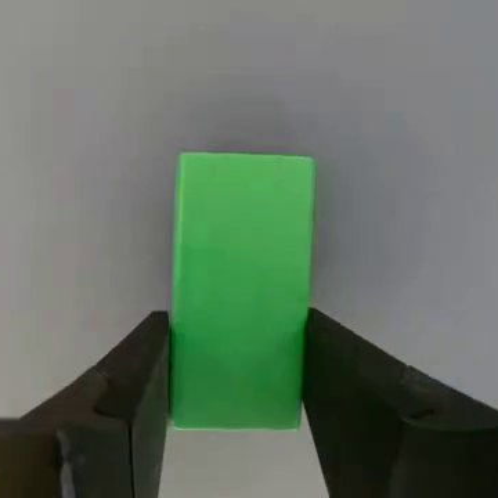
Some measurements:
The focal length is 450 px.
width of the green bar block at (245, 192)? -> 3.0 centimetres
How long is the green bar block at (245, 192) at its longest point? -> 6.1 centimetres
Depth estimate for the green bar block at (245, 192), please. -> 10.0 centimetres
